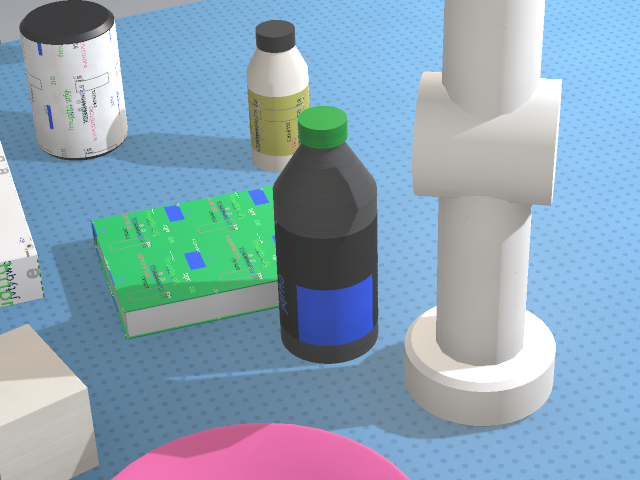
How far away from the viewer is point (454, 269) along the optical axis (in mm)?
862

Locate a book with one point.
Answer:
[190,261]

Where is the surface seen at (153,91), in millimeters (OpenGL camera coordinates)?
(-144, 129, -1273)

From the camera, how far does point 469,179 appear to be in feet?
2.665

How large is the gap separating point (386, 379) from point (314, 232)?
0.370 ft

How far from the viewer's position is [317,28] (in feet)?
4.481

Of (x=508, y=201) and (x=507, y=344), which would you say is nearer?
(x=508, y=201)

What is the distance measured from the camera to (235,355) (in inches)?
37.98

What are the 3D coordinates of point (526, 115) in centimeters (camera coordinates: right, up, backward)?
(11.2, 6.8, -79.7)

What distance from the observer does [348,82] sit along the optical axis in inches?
50.22

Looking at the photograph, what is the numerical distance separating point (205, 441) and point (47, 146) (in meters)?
0.393

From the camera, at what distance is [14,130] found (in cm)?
122.3

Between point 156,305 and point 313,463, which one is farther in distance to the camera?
point 156,305

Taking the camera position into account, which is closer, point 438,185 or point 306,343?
point 438,185

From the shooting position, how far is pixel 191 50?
133.6 centimetres

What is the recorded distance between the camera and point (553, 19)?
1.367 meters

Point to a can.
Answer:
(74, 79)

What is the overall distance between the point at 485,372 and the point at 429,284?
0.482 ft

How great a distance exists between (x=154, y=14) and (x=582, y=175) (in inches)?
18.79
